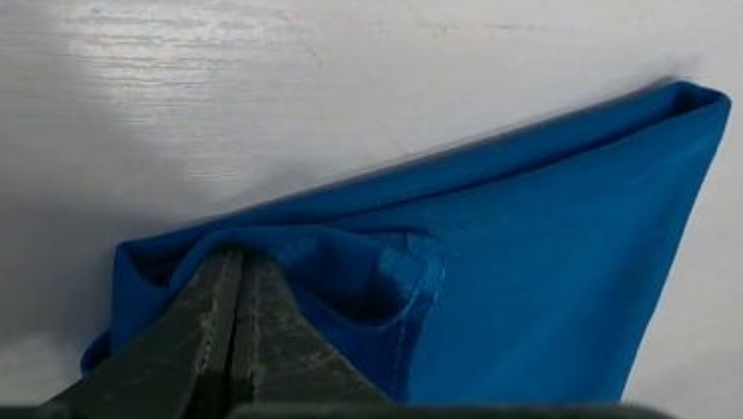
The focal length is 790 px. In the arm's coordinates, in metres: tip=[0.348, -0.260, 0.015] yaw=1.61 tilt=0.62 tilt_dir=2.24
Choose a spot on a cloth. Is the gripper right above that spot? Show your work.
Cloth: pixel (489, 269)
Spot straight below the gripper: (230, 250)
Gap right in the picture ~ 0.072 m
Gap up in the picture ~ -0.031 m
Picture right, in the arm's axes = (cos(yaw), sin(yaw)) = (cos(1.61), sin(1.61)) = (-0.039, 0.999)
Picture up, in the arm's axes = (-sin(yaw), cos(yaw)) = (-0.999, -0.039)
Move = gap right * picture right + gap up * picture up = 0.072 * (-0.039, 0.999) + (-0.031) * (-0.999, -0.039) = (0.028, 0.073) m
New position = tip + move = (0.348, -0.260) + (0.028, 0.073) = (0.376, -0.187) m
Distance to move = sqrt(0.028**2 + 0.073**2) = 0.078 m
Lined up (within 0.02 m)? 0.078 >= 0.02, so no
